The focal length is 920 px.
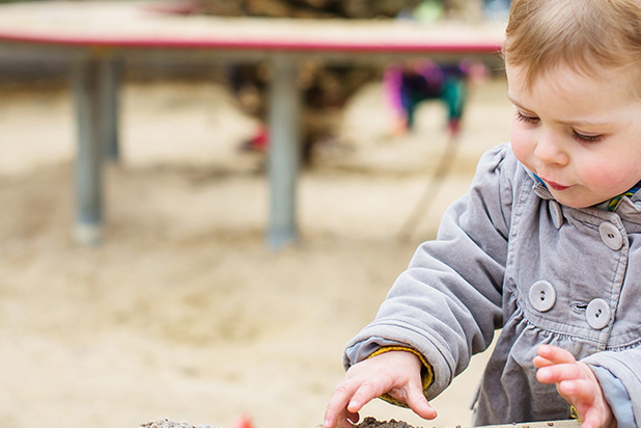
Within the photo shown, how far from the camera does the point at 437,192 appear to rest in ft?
14.8

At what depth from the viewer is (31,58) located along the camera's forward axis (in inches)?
295

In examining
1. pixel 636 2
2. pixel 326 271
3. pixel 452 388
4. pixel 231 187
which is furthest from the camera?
pixel 231 187

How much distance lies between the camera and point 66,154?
5.42 meters

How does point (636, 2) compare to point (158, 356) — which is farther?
point (158, 356)

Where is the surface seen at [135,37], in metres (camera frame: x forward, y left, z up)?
(3.16, 0.62, 0.60)

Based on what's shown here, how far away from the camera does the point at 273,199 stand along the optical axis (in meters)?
3.54

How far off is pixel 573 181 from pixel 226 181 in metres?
3.75

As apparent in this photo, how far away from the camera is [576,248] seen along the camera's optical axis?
1202 mm

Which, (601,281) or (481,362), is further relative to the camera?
(481,362)

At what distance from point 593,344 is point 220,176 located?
12.5ft

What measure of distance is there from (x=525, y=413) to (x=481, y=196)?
1.06 ft

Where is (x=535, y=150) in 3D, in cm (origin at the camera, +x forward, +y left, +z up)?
(108, -26, 8)

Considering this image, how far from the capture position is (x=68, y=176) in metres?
4.55

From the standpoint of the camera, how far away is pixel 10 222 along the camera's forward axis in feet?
13.1

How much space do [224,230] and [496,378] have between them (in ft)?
8.65

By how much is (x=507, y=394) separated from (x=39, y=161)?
4336 mm

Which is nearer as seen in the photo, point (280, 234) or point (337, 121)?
point (280, 234)

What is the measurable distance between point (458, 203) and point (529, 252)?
0.16 m

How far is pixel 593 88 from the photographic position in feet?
3.36

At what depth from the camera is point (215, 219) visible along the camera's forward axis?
405cm

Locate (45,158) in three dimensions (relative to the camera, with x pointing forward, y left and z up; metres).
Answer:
(5.30, 1.54, 0.31)

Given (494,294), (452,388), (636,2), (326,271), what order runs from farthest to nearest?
(326,271), (452,388), (494,294), (636,2)
